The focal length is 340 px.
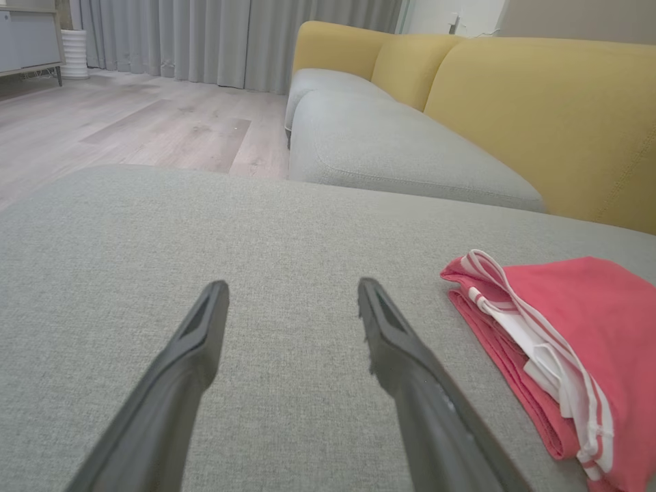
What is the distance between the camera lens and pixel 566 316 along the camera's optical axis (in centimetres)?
26.3

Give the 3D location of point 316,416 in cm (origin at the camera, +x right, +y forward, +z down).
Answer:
(-0.7, 19.5, 10.1)

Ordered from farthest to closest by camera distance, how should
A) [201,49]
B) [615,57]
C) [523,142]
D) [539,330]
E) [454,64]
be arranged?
[201,49] → [454,64] → [523,142] → [615,57] → [539,330]

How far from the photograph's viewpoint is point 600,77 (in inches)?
31.08

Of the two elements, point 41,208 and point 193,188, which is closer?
point 41,208

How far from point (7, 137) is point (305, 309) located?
1.892 meters

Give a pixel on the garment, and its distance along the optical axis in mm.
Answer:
(592, 355), 232 mm

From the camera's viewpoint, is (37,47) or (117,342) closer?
(117,342)

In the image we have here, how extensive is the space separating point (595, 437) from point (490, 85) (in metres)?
1.258

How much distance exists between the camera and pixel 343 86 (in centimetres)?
188.8

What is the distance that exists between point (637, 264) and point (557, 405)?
0.339 m

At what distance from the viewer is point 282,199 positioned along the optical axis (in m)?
0.423

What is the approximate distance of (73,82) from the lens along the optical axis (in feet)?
8.279

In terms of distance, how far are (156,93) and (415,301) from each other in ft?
10.003

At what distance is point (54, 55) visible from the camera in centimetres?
221.6

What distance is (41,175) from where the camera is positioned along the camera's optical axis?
3.667 ft

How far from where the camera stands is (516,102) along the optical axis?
1.044 metres

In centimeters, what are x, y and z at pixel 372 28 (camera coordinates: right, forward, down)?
(42.6, 336.5, -212.6)
